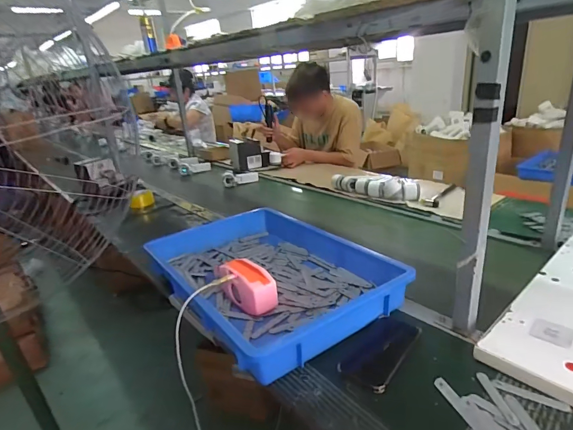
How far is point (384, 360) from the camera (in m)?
0.64
